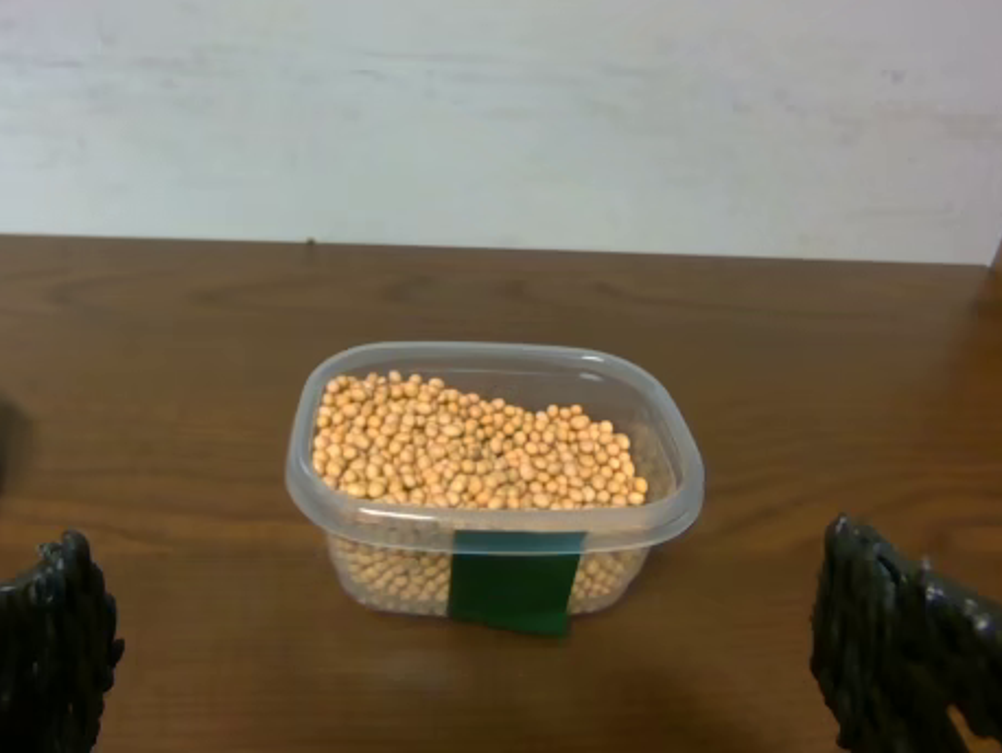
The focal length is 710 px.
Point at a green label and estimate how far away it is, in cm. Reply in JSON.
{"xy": [508, 589], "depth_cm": 26.8}
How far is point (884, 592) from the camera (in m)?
0.078
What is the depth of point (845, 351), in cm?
50.1
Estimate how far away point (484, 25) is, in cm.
53.2
